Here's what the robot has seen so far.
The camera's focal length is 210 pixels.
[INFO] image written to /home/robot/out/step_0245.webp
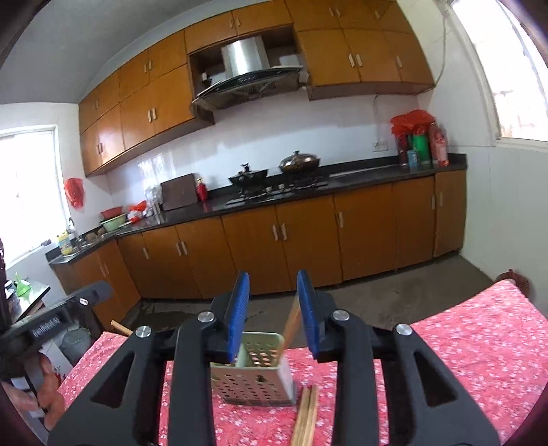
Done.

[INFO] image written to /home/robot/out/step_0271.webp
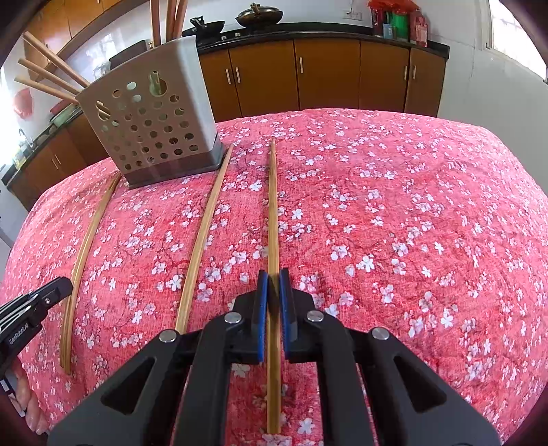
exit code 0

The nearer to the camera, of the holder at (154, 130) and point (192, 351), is point (192, 351).
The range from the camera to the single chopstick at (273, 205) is 0.17 metres.
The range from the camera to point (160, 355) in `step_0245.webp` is 0.07 metres.
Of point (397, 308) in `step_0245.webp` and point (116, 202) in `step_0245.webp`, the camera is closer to point (397, 308) in `step_0245.webp`.
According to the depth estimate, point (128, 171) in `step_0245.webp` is 1.99 metres from the camera.
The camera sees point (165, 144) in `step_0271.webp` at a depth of 0.19 metres.
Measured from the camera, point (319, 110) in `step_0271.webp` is 0.29 metres away.
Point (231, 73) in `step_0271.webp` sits 1.02 metres from the camera.
